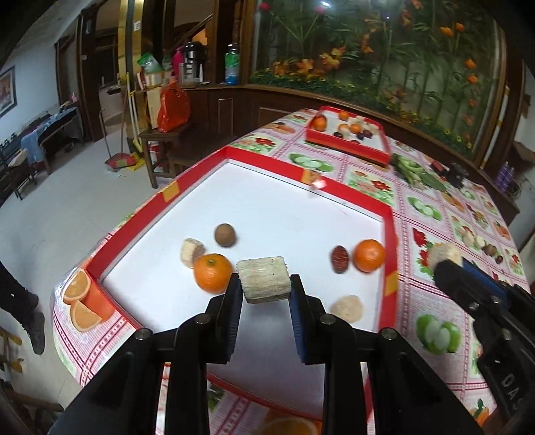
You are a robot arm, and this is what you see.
Compared with the orange at column 212, row 269, is the smaller red tray at column 368, row 148 further right or left in the photo? Answer: right
Suppose the red-rimmed white tray at column 264, row 195 doesn't move. Would the orange at column 212, row 269 have to travel farther from the camera or closer to the camera to reach it? Answer: farther
Pretend the robot grabs the smaller red tray at column 368, row 148 and brings it to the brown round fruit at column 225, row 234. Does the gripper carry it left or right in the frame? Answer: left
Is a finger opening of 1 centimetre wide enough for the brown round fruit at column 225, row 234? Answer: No.
What is the camera-frame offset (left/right, up/down, forward/back) of the brown round fruit at column 225, row 234 relative to the red-rimmed white tray at column 264, row 195? Report lengths in cm. Answer: left by 4, down by 5 and back by 8
